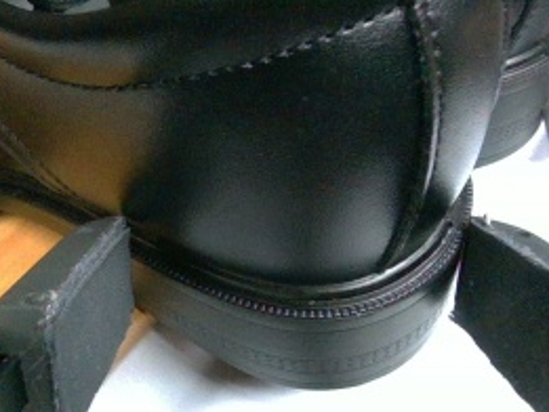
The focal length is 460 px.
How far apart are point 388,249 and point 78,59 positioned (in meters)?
0.060

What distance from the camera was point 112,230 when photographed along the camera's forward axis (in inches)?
3.51

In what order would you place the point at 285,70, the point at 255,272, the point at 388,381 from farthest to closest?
the point at 388,381 → the point at 255,272 → the point at 285,70

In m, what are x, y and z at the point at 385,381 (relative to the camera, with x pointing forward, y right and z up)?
(0.133, 0.032, -0.051)

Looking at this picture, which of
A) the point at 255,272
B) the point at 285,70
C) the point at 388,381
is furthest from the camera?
the point at 388,381

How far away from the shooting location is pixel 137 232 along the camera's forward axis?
0.312ft

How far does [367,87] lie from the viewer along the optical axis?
6.1 centimetres

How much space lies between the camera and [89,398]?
3.05 inches

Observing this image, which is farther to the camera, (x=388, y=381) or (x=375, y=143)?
(x=388, y=381)

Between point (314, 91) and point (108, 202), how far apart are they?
53mm

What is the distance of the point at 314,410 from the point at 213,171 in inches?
3.30

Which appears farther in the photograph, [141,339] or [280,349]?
[141,339]

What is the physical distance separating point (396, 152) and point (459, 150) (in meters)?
0.012

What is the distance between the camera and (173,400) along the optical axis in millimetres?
127

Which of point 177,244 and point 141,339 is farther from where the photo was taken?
point 141,339

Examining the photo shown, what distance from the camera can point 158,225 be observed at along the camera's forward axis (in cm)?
8.8

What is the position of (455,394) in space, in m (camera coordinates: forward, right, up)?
(0.132, 0.052, -0.054)

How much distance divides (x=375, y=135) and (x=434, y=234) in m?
0.032

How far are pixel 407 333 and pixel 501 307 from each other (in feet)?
0.065

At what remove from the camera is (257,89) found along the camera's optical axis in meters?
0.061

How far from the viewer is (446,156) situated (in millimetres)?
72

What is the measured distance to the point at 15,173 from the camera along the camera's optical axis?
0.383 ft

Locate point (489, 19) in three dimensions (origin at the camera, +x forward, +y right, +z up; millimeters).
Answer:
(78, 36, 31)
